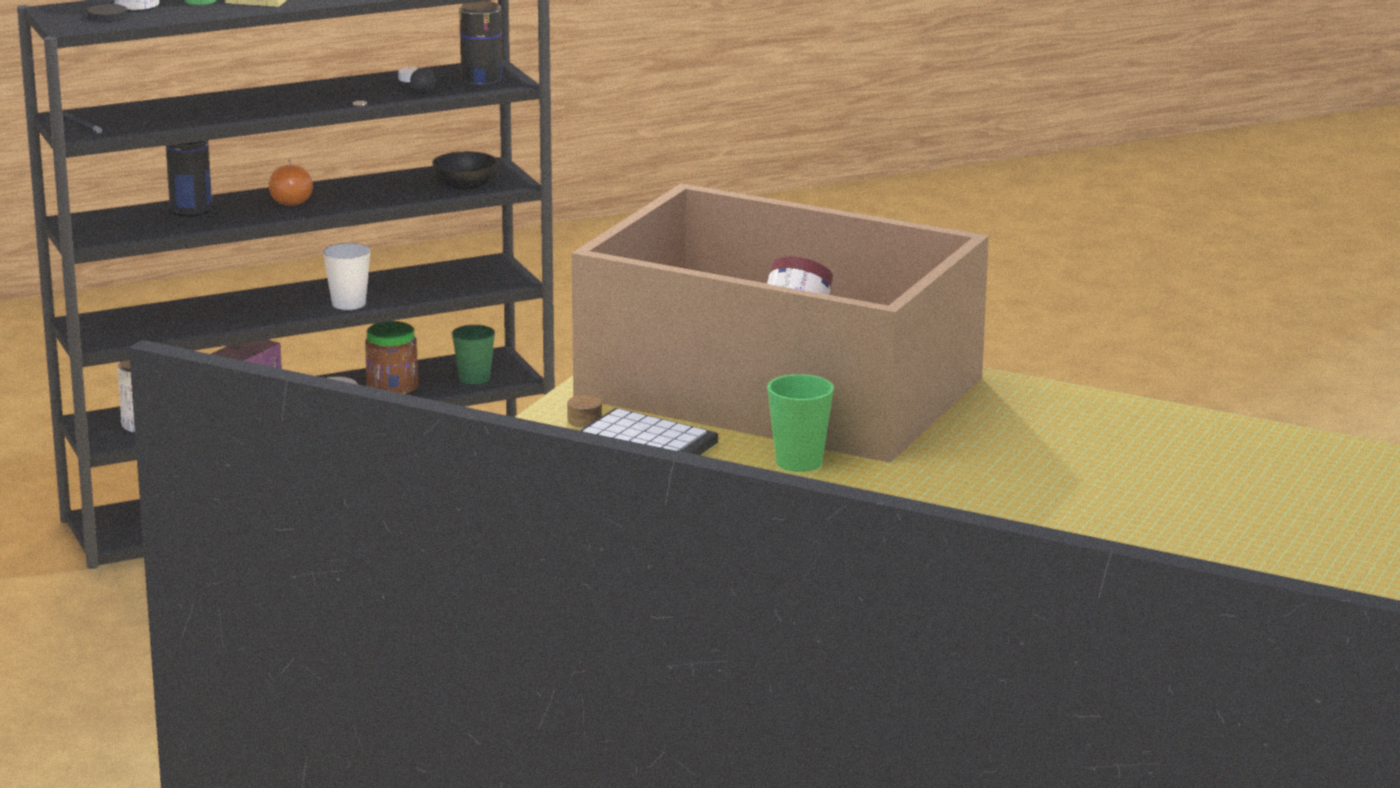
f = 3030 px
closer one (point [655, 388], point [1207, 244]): Point [655, 388].
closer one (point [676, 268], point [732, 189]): Point [676, 268].
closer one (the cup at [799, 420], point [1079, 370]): The cup at [799, 420].
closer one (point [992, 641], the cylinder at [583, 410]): Point [992, 641].
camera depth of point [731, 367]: 3.23 meters.
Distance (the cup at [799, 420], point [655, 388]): 0.22 meters.
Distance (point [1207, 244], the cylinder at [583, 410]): 3.12 meters.
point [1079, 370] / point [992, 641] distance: 3.21 meters.
